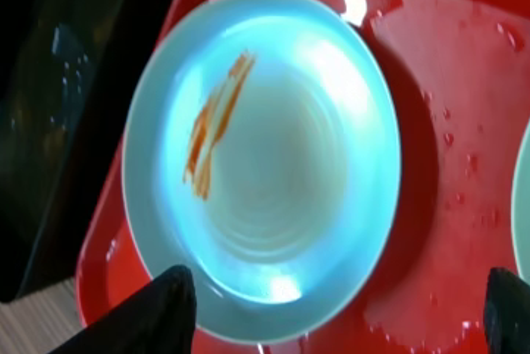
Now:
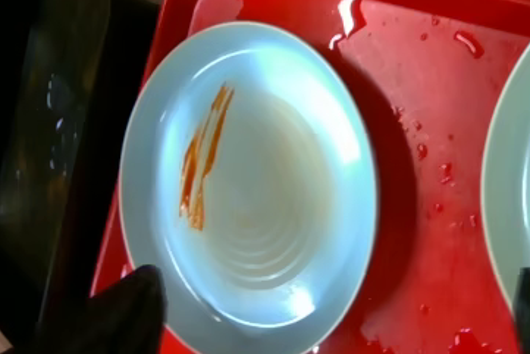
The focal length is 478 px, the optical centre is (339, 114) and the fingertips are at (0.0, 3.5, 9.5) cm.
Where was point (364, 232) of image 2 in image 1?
[380, 217]
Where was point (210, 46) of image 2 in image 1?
[234, 10]
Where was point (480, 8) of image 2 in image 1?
out of view
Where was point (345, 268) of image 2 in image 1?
[354, 252]
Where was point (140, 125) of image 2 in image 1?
[151, 85]
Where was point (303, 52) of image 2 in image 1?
[333, 26]
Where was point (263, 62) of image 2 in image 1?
[289, 33]
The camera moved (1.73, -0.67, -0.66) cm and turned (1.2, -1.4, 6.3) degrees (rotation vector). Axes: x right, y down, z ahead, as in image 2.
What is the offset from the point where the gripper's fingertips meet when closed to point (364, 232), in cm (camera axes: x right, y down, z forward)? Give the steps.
In image 1: (380, 217)
Lens distortion: small
With the camera's turn undone = (380, 217) rotated by (-1.2, 1.4, -6.3) degrees = (404, 222)
Parallax in x = 404 - 364 = 40 px
Pixels from centre = 404 - 339 = 65 px
Depth = (focal length * move right - pixels from centre * move ahead) / parallax = (478 * 1.73 - 65 * (-0.66)) / 40 = (826.94 - (-42.9)) / 40 = 869.84 / 40 = 21.7 cm
Right of the camera = (x - centre x) * depth / focal length = (364 - 339) * 21.7 / 478 = 1.1 cm
Down from the camera = (y - centre y) * depth / focal length = (232 - 114) * 21.7 / 478 = 5.4 cm
From the fingertips = (right, down, depth) - fingertips = (1.1, 5.4, 21.7) - (0.0, 3.5, 9.5) = (1.1, 1.9, 12.2) cm
Between the fingers? no
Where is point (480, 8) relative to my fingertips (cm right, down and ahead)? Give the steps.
In image 1: out of view, so can't triangulate
Depth ~ 20.2 cm
Right of the camera = (x - centre x) * depth / focal length = (480 - 339) * 20.2 / 478 = 6.0 cm
Down from the camera = (y - centre y) * depth / focal length = (8 - 114) * 20.2 / 478 = -4.5 cm
From the fingertips = (right, down, depth) - fingertips = (6.0, -4.5, 20.2) - (0.0, 3.5, 9.5) = (6.0, -8.0, 10.7) cm
Between the fingers? no
